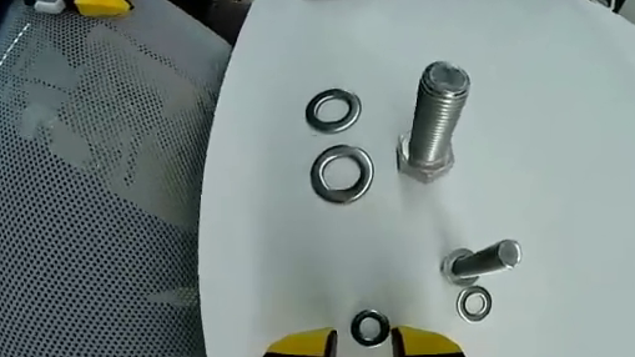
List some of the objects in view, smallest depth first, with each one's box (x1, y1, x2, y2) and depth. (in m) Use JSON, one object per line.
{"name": "large metal bolt", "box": [440, 240, 521, 286], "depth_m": 0.106}
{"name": "small metal washer", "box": [457, 286, 492, 322], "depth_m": 0.120}
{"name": "large metal bolt", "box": [397, 61, 470, 182], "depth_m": 0.124}
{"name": "small metal washer", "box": [311, 145, 374, 203], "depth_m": 0.149}
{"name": "small metal washer", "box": [306, 89, 361, 134], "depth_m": 0.163}

